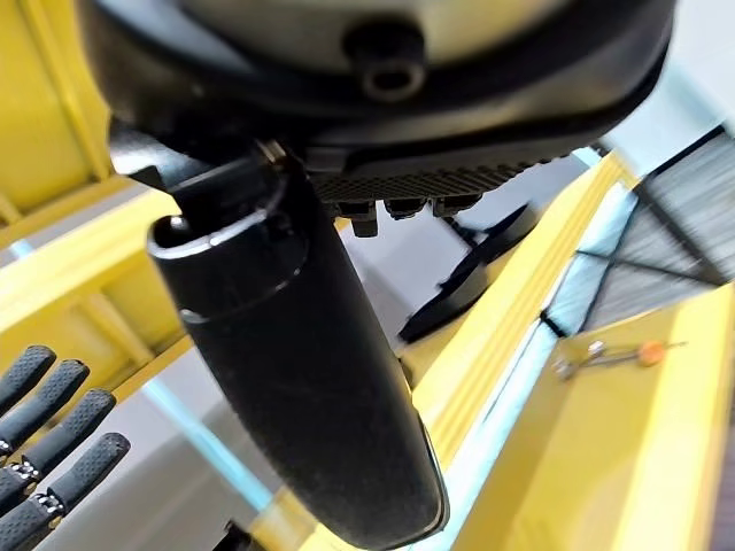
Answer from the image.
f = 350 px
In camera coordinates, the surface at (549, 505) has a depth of 637 mm.
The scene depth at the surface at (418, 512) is 83 mm.
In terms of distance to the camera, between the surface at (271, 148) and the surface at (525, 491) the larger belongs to the surface at (525, 491).
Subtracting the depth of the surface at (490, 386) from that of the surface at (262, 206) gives -370 mm.
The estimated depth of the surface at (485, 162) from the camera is 65 mm.
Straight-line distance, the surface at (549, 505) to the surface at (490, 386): 397 mm.
